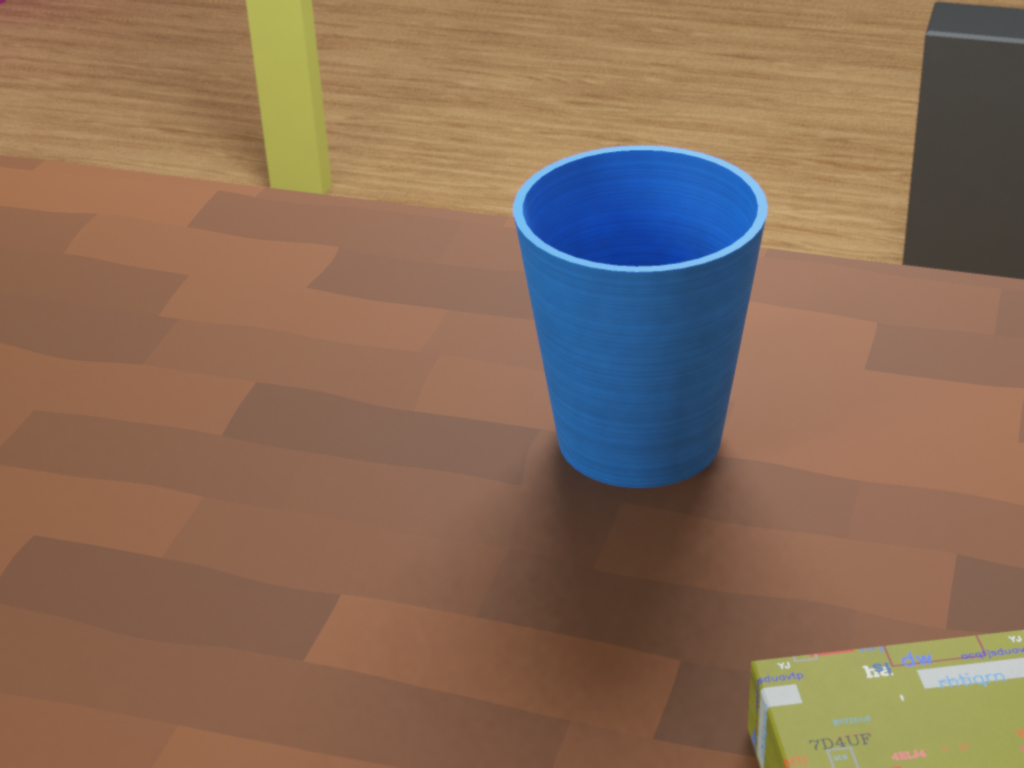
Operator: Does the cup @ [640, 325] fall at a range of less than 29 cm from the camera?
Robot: no
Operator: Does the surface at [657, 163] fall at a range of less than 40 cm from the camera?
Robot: no
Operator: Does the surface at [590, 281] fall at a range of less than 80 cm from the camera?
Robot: yes
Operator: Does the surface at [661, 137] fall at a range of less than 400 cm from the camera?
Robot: yes
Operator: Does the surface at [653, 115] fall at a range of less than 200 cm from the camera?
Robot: no
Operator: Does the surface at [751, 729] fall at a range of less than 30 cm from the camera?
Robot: no
